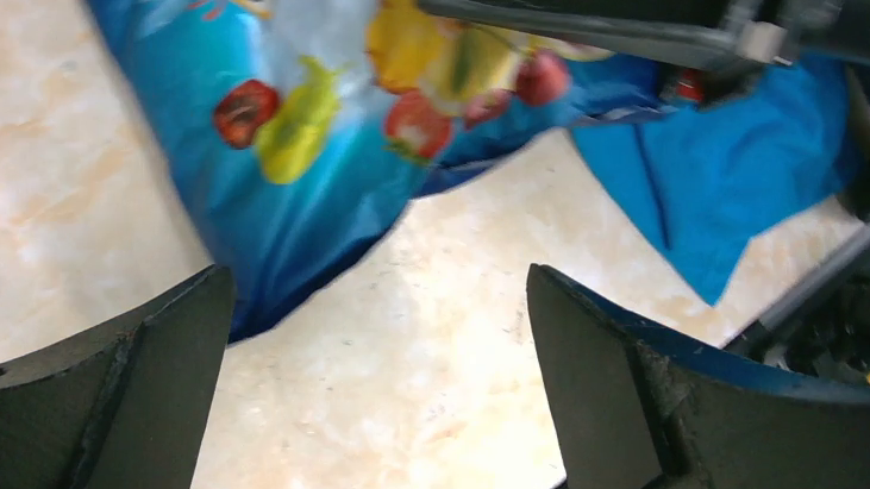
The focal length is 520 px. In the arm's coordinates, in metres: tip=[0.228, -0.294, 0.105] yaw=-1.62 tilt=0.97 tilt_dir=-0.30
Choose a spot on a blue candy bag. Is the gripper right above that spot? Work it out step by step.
Blue candy bag: pixel (307, 81)
Spot straight below the gripper: (340, 271)
Error right in the image: about -0.014 m
Error up in the image: about 0.067 m
Image right, in the arm's axes = (cos(yaw), sin(yaw)) = (cos(-1.62), sin(-1.62)) = (-0.049, -0.999)
Image up, in the arm's axes = (-sin(yaw), cos(yaw)) = (0.999, -0.049)
Move = error right * image right + error up * image up = -0.014 * (-0.049, -0.999) + 0.067 * (0.999, -0.049) = (0.068, 0.011) m
Target = tip + move = (0.228, -0.294) + (0.068, 0.011) = (0.296, -0.283) m
Distance to move = sqrt(0.068^2 + 0.011^2) = 0.069 m
Lined up (within 0.02 m)? 0.069 >= 0.02, so no
